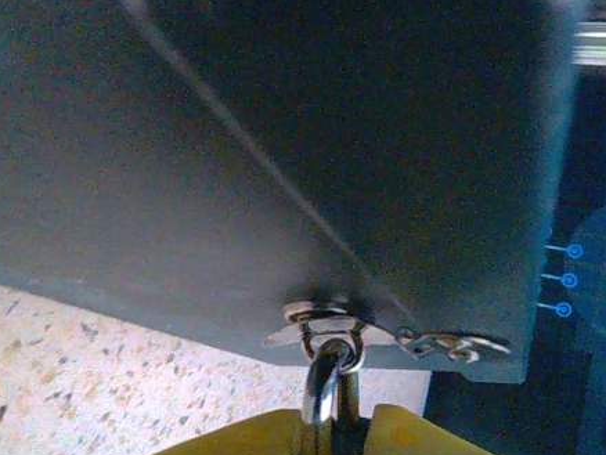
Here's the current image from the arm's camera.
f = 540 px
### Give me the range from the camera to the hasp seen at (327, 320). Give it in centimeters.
The camera is 9 centimeters from the hasp seen at (327, 320).

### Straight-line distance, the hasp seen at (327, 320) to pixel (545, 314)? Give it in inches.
My estimate is 25 inches.

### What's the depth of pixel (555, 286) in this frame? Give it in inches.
Estimated at 26 inches.

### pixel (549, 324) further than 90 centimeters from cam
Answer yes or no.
no

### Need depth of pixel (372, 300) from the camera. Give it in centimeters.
That's 8 centimeters.

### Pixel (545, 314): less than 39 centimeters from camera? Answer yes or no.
no

